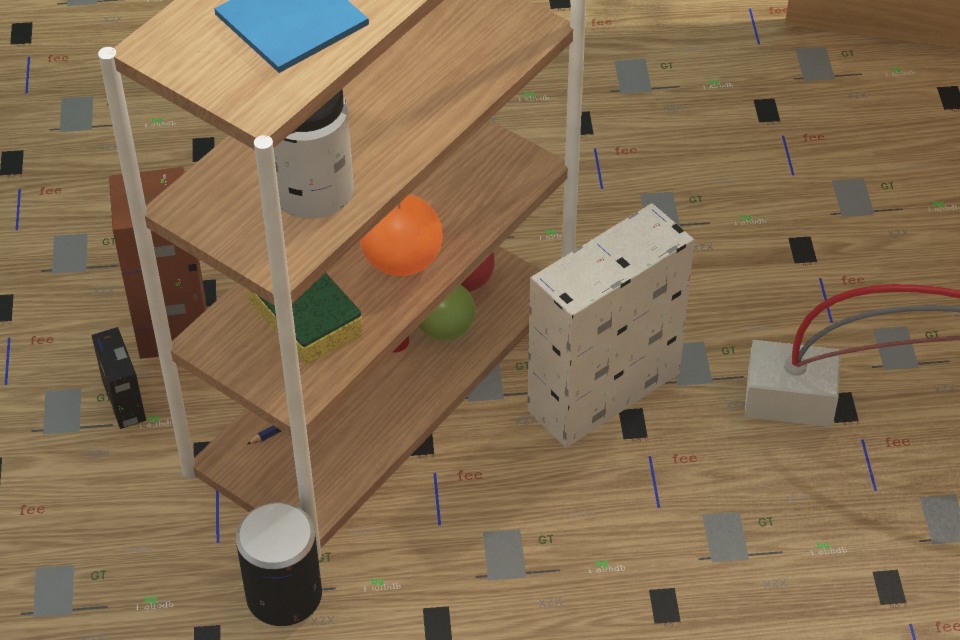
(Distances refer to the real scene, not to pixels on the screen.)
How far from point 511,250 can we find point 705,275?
216 millimetres

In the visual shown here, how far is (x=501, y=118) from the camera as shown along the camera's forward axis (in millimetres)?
2418

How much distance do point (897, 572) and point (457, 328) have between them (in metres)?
0.512

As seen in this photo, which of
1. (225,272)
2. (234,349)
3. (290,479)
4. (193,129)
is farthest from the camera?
(193,129)

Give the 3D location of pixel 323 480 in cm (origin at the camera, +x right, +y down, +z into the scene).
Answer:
(-15.8, 16.2, 206.8)

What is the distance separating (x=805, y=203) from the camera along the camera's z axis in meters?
2.328

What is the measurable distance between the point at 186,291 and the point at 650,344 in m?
0.480

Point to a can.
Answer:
(279, 564)

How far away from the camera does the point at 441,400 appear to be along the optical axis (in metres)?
2.132

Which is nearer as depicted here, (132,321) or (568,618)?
(568,618)

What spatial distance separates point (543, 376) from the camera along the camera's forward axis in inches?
81.39

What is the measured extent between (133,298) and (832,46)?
92.5 centimetres

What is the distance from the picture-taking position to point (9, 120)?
2.420m

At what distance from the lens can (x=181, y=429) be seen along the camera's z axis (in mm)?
2026

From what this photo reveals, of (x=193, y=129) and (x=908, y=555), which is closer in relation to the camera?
(x=908, y=555)

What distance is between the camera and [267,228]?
1.651 meters

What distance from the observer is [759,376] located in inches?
82.69

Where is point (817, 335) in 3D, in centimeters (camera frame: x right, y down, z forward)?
(34.1, 1.6, 207.5)
